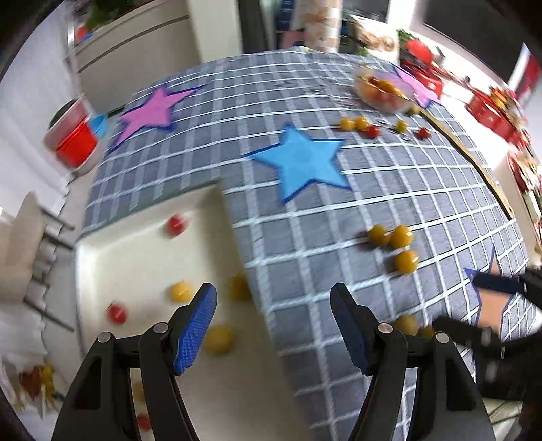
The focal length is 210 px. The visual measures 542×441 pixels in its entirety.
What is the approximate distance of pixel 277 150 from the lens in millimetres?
249

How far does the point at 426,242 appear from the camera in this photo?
19.4cm

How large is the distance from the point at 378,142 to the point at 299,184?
0.145m

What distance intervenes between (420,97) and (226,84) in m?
0.436

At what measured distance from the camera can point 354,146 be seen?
0.822ft

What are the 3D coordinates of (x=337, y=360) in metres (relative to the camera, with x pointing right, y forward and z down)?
(0.058, 0.156, 0.115)

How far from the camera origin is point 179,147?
0.263 metres

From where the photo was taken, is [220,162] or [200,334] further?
[220,162]

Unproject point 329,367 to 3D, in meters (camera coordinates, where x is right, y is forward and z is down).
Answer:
(0.050, 0.154, 0.121)

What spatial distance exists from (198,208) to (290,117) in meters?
0.188

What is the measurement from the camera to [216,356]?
0.157 m

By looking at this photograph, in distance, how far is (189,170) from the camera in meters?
0.244

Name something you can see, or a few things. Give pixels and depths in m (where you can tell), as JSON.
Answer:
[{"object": "blue star", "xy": [301, 163], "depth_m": 0.240}, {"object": "red tub", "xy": [73, 142]}, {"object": "white tray", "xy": [128, 244], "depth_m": 0.204}]

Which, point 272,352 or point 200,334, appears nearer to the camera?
point 200,334

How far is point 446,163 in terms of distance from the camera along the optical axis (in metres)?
0.242

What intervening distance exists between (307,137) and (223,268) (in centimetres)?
19.7

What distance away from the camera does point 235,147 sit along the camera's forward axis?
0.254m

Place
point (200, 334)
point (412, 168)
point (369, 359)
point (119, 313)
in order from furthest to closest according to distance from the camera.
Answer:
point (412, 168) > point (119, 313) > point (200, 334) > point (369, 359)
